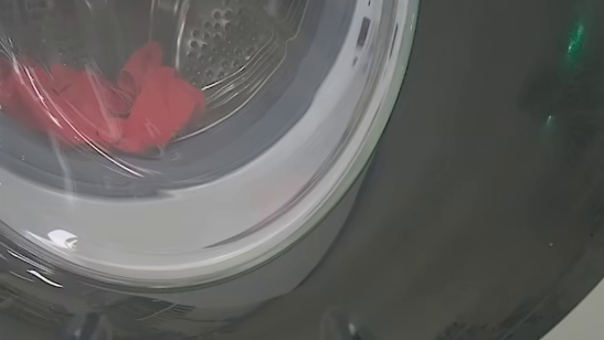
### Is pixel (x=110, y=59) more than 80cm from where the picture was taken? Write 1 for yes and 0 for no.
0

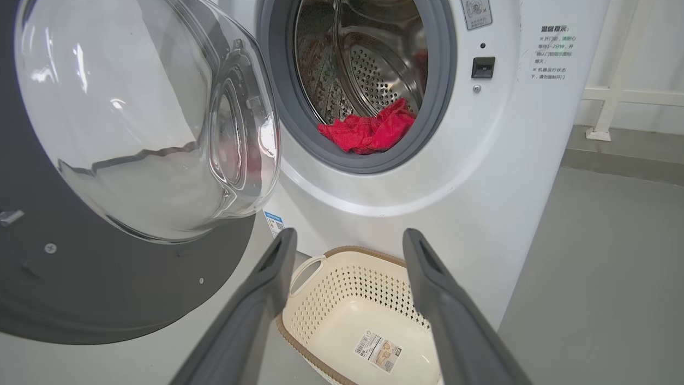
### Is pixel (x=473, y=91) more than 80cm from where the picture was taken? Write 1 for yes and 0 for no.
0

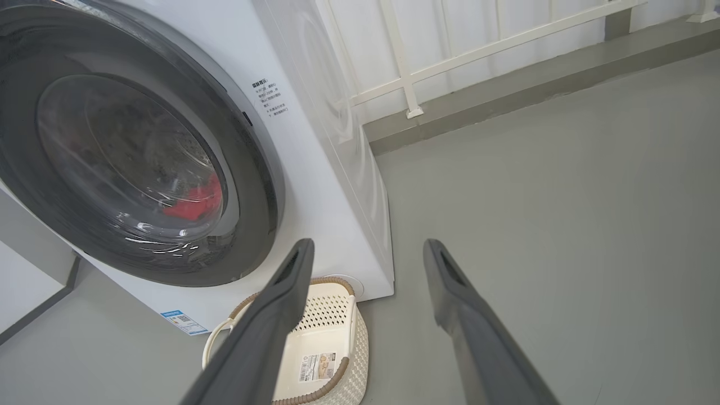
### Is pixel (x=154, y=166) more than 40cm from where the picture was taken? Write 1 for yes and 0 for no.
1

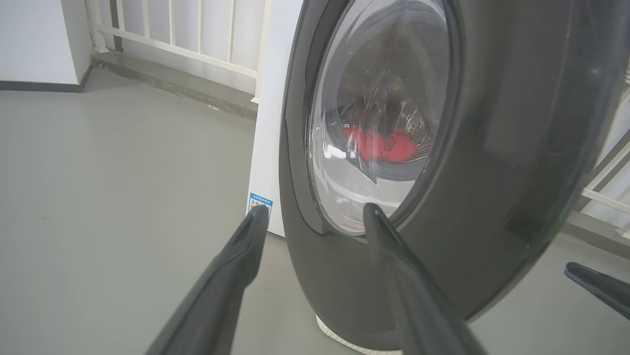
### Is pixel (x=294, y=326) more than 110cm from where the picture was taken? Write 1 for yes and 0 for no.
0

